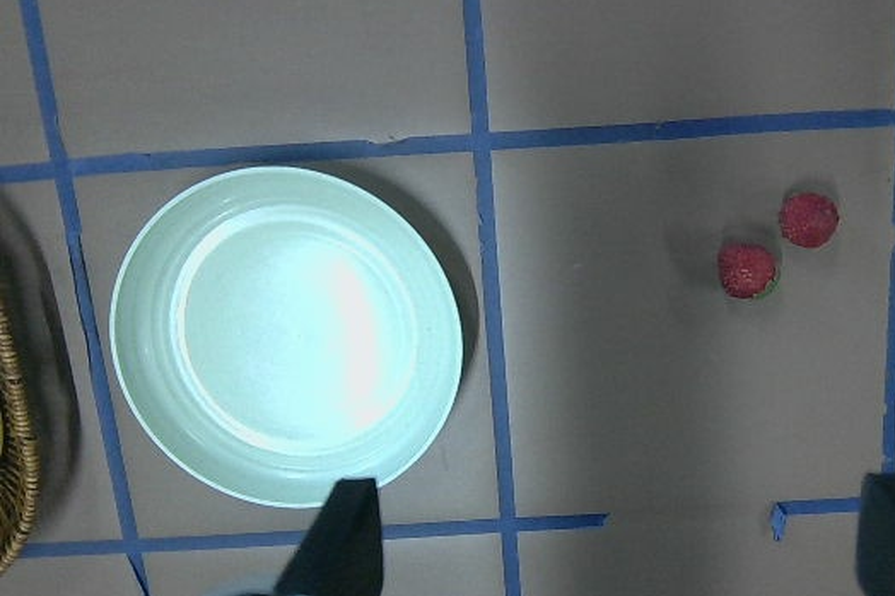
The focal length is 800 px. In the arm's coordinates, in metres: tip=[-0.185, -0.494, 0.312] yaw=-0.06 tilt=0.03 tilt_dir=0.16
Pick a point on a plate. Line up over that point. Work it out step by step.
Plate: pixel (286, 340)
Spot straight below the gripper: (576, 263)
Offset right in the image ≈ -0.172 m
Offset up in the image ≈ -0.042 m
Image right, in the arm's axes = (cos(yaw), sin(yaw)) = (cos(-0.06), sin(-0.06)) = (0.998, -0.060)
Image up, in the arm's axes = (-sin(yaw), cos(yaw)) = (0.060, 0.998)
Move = offset right × image right + offset up × image up = -0.172 × (0.998, -0.060) + (-0.042) × (0.060, 0.998) = (-0.174, -0.032) m
Target = tip + move = (-0.185, -0.494) + (-0.174, -0.032) = (-0.359, -0.526) m
Distance to move = √((-0.174)² + (-0.032)²) = 0.177 m
Already lined up (within 0.02 m)? 0.177 ≥ 0.02, so no
